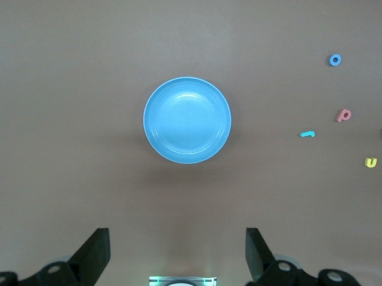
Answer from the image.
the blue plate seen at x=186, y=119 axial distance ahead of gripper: 0.385 metres
